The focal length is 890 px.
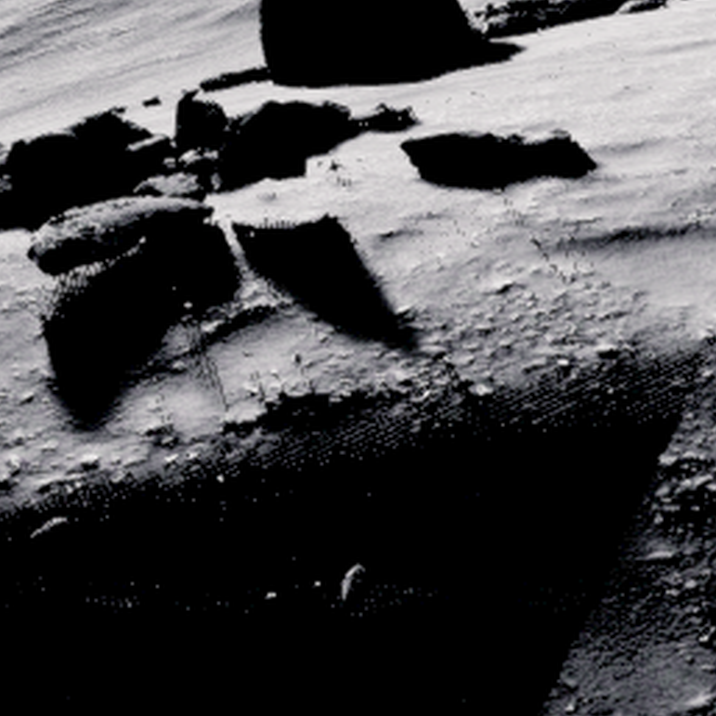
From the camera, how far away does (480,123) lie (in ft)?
28.4

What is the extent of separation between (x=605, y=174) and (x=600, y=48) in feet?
19.4

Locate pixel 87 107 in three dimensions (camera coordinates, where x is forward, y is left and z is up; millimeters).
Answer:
(29069, 8879, 7957)

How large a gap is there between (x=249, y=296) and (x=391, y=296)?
2.81 ft

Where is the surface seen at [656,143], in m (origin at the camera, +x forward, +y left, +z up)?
(7.40, -2.18, 1.56)

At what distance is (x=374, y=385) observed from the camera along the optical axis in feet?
14.4

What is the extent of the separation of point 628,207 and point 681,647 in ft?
11.3

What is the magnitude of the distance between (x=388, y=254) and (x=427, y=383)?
1.52 m

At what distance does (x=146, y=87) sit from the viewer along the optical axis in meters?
30.3

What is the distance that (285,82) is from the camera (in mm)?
16380

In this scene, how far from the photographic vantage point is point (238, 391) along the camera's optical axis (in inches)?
177

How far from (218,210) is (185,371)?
2.42 m

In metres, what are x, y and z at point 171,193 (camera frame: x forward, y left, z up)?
(6.24, 1.33, 1.11)

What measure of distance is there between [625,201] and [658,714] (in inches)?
151

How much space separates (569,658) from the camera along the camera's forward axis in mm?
3378

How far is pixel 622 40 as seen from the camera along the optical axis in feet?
41.1

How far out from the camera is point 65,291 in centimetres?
576

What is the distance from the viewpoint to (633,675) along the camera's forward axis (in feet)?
10.8
